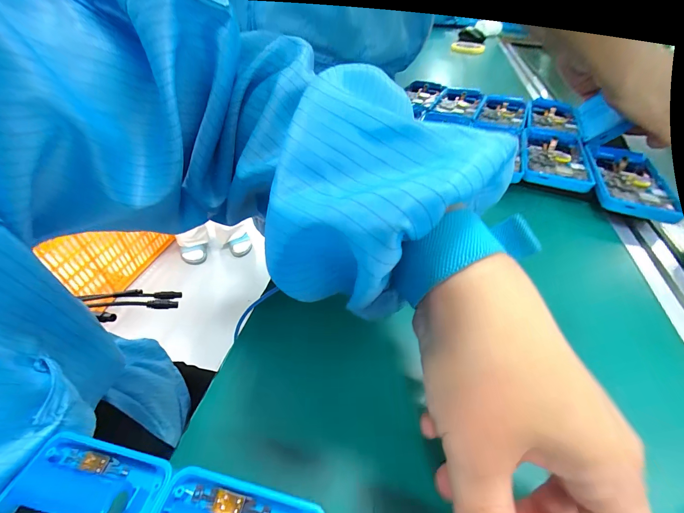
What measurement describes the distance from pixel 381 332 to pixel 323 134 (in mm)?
132

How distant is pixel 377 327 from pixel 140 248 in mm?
1196

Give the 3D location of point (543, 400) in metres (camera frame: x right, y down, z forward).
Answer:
(0.059, 0.042, 0.087)

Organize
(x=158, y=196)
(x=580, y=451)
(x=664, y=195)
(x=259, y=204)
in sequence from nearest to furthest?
(x=580, y=451) < (x=158, y=196) < (x=259, y=204) < (x=664, y=195)

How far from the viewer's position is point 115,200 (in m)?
0.145

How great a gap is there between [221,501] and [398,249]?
0.134m

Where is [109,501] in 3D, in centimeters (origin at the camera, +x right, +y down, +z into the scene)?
(-9.2, 9.7, 11.8)

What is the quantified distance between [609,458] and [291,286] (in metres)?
0.118

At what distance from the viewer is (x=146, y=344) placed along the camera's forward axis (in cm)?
35.0

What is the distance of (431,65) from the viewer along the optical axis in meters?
0.901

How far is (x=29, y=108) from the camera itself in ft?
0.366

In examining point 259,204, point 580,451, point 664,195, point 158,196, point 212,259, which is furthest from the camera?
point 212,259

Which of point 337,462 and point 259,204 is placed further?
point 259,204

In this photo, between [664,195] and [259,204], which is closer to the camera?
[259,204]

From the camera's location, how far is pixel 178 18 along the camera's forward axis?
5.40 inches

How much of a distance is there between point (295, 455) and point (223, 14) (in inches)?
9.23

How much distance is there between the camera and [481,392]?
9.1 cm

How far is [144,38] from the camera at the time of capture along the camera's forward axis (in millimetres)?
135

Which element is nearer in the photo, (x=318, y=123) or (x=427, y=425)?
(x=318, y=123)

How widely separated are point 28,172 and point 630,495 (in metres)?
0.242

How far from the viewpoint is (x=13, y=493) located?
0.416 feet

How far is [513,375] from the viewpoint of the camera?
0.287 ft

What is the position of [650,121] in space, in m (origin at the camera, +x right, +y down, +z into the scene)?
(0.333, -0.146, 0.322)
